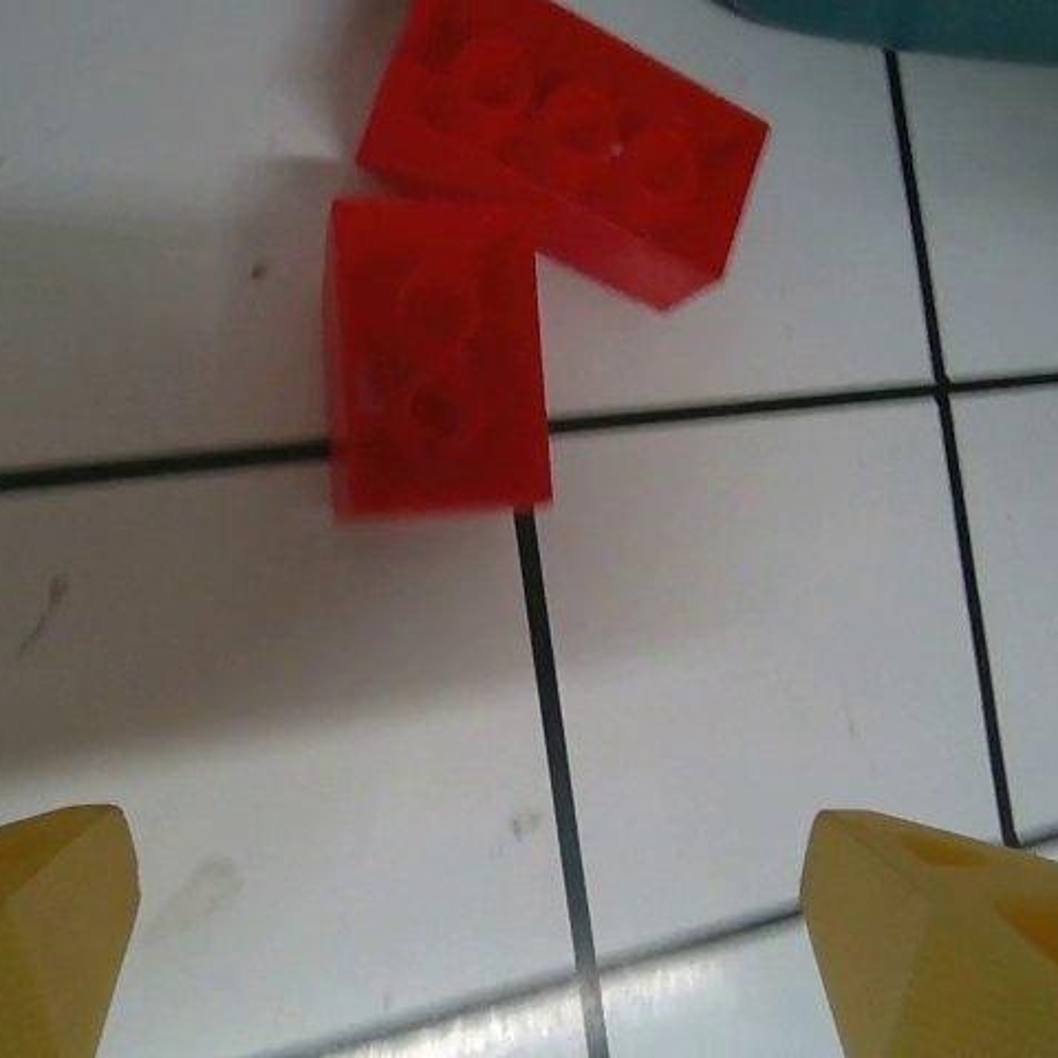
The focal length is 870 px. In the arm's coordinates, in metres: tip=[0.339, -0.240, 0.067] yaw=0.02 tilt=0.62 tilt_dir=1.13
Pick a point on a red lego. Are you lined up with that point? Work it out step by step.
Red lego: pixel (512, 100)
Spot straight below the gripper: (364, 764)
Offset right in the picture ≈ 0.016 m
Offset up in the picture ≈ 0.106 m
Picture right, in the arm's axes = (cos(yaw), sin(yaw)) = (cos(0.02), sin(0.02)) = (1.000, 0.020)
Picture up, in the arm's axes = (-sin(yaw), cos(yaw)) = (-0.020, 1.000)
Move = offset right × picture right + offset up × picture up = 0.016 × (1.000, 0.020) + 0.106 × (-0.020, 1.000) = (0.014, 0.106) m
Target = tip + move = (0.339, -0.240) + (0.014, 0.106) = (0.353, -0.134) m
Distance to move = √(0.014² + 0.106²) = 0.107 m
Lined up (within 0.02 m)? 0.107 ≥ 0.02, so no
